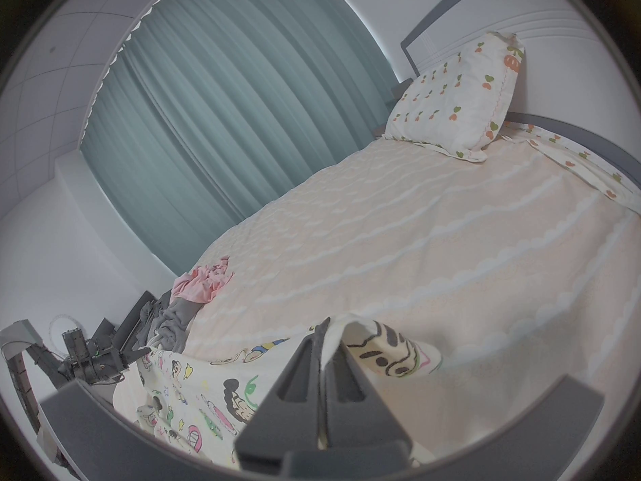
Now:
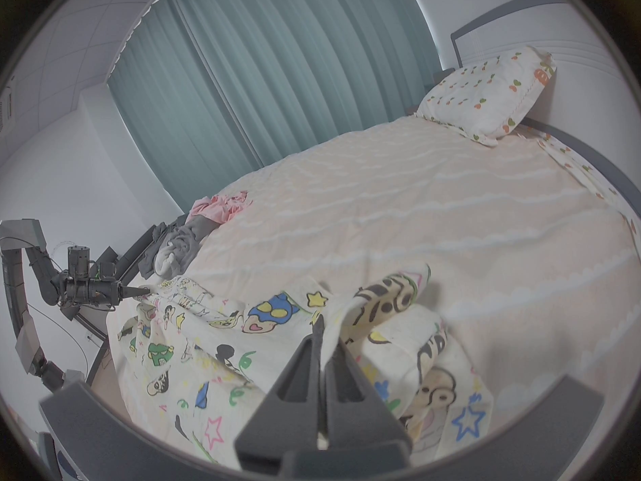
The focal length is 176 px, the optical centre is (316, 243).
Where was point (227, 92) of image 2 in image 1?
[195, 150]
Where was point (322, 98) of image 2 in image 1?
[289, 139]
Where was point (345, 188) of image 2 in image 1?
[327, 258]
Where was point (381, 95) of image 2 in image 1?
[345, 124]
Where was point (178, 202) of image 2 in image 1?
[169, 265]
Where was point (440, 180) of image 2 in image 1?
[439, 235]
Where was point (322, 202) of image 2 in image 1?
[304, 281]
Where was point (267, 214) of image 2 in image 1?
[248, 297]
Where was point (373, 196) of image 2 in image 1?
[362, 272]
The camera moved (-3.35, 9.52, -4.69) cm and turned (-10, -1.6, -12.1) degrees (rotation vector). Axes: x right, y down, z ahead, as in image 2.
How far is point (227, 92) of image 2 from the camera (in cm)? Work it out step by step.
Same point in image 1: (195, 150)
Lens distortion: too large to triangulate
Depth by eye ~ 112.0 cm
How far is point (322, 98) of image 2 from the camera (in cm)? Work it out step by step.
Same point in image 1: (289, 139)
Lens distortion: too large to triangulate
Depth by eye ~ 109.6 cm
